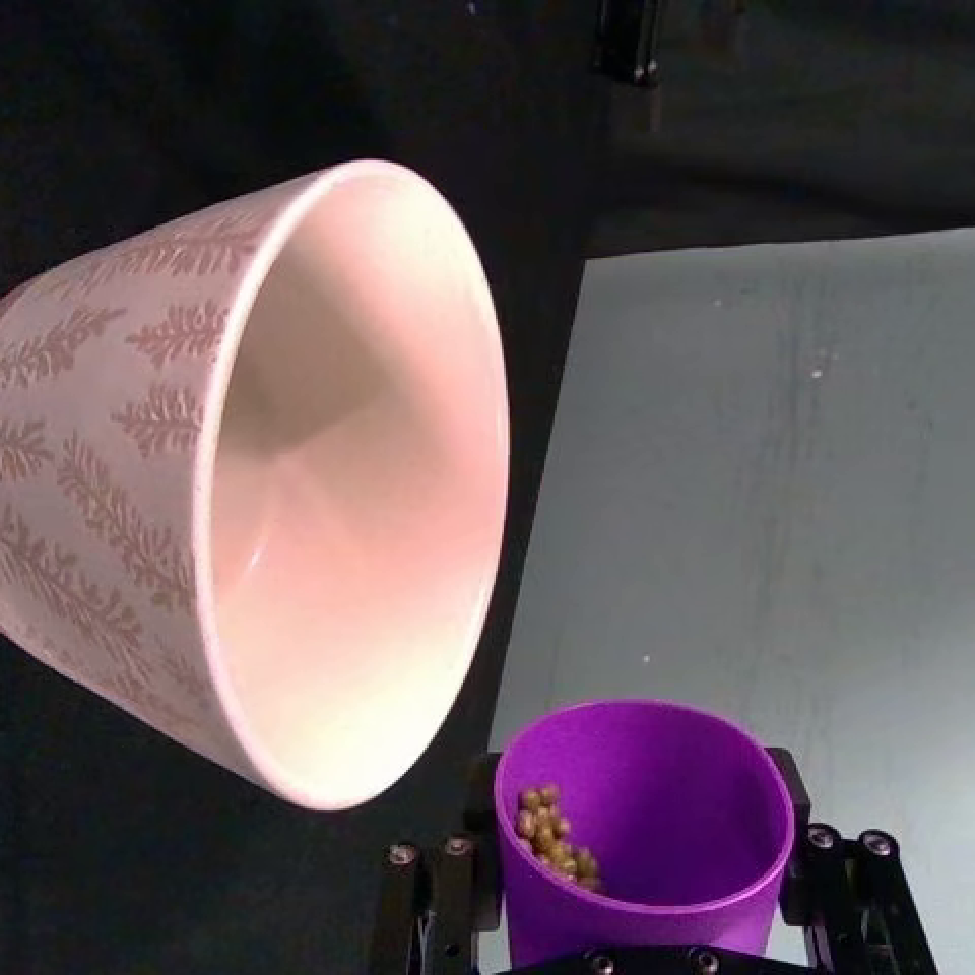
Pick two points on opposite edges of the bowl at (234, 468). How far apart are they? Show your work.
Real size ≈ 11.5 cm
Opposite edges: (113, 702), (396, 165)
Size in pixels = √((396 - 113)² + (702 - 165)²) = 607 px
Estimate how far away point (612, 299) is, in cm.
92.7
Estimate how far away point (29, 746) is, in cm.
18.1
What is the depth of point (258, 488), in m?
0.231
